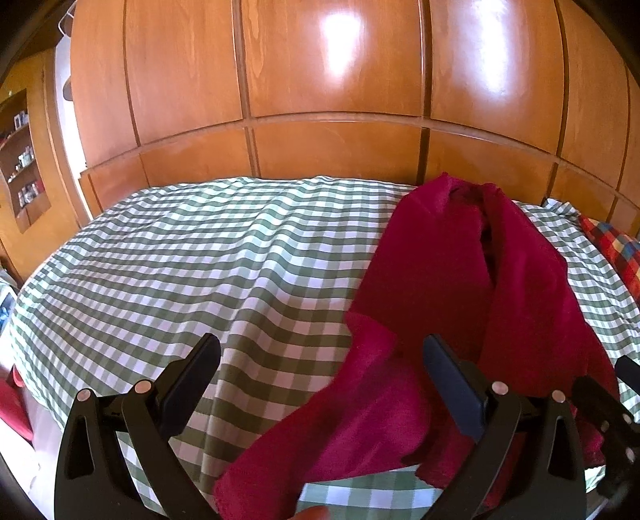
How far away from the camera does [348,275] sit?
0.272 m

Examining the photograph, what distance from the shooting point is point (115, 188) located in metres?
0.635

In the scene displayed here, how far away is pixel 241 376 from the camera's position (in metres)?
0.170

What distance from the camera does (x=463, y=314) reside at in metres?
0.178

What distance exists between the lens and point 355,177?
0.533m

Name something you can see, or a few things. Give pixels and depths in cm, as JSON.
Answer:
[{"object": "green checked bedcover", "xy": [200, 260], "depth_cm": 31.6}]

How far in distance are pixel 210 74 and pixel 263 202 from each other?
36.7cm

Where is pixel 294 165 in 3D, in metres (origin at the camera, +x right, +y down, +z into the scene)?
(-0.057, -0.240, 0.537)

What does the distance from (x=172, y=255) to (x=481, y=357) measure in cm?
39.9

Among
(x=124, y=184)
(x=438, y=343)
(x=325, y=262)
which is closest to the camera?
(x=438, y=343)

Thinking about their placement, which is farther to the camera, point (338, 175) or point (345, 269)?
point (338, 175)

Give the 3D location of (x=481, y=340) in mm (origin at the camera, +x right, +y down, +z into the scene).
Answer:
(125, 55, 153)

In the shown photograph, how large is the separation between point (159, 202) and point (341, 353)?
0.535 m

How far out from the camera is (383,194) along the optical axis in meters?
0.410

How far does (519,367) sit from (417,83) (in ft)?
1.679

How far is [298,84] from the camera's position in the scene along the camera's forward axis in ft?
1.342

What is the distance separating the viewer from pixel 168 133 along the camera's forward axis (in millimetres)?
501

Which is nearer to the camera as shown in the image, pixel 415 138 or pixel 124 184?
pixel 415 138
